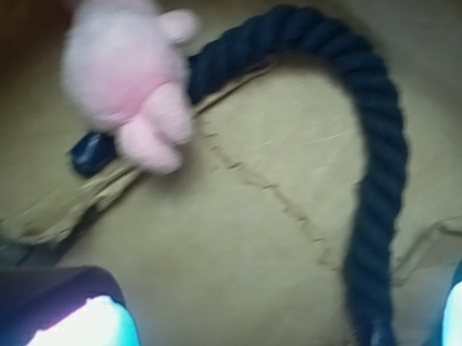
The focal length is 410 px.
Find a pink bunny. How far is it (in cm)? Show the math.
Position in the image: (125, 66)
Edge pixels: (64, 57), (186, 63)
Apparent size = √((186 − 64)² + (63 − 57)²) = 122 px
Physical size ≈ 4.0 cm
Distance from the camera = focal length × physical size ÷ apparent size = 410 × 4.0 ÷ 122 = 13.4 cm
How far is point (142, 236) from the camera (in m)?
0.166
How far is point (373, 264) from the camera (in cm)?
14.7
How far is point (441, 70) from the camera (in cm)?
16.7
